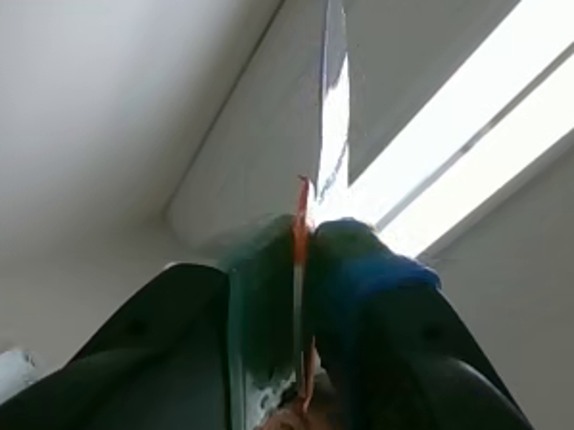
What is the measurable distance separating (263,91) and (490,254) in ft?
2.497

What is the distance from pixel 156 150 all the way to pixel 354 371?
7.058 feet

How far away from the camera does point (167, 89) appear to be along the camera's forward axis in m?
1.939

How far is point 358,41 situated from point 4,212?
1.016 m

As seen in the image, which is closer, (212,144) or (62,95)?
(62,95)

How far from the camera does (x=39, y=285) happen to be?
8.164 feet

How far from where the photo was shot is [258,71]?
2036 mm

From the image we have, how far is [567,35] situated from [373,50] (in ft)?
1.594

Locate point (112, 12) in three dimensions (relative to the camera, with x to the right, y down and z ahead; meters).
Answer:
(-0.341, -0.401, 1.541)

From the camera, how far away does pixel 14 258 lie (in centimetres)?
231.3

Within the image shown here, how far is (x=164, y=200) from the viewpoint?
8.494ft

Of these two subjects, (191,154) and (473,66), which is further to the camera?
(191,154)

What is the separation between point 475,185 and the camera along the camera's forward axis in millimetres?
1654

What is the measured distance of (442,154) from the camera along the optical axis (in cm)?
168.8

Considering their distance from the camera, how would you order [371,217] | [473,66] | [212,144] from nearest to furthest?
1. [473,66]
2. [371,217]
3. [212,144]

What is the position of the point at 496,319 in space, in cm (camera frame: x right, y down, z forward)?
(50.4, 25.2, 176.1)

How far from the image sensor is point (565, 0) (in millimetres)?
1343
